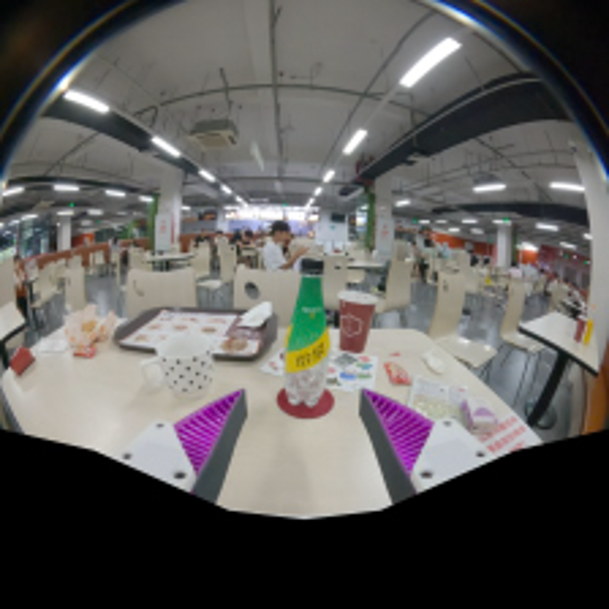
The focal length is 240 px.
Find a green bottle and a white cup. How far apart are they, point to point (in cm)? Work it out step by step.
Green bottle: at (308, 338), depth: about 28.8 cm
White cup: at (186, 360), depth: about 29.5 cm
Offset across the image: about 17.4 cm
Depth offset = 29.5 - 28.8 = 0.7 cm
Straight-line distance = sqrt(offset across the image^2 + depth offset^2) = sqrt(17.4^2 + 0.7^2) = 17.4 cm
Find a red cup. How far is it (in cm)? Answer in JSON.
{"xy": [354, 327], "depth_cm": 49.8}
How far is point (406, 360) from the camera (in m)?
0.49
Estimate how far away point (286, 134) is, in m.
4.38
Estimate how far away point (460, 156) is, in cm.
371.9
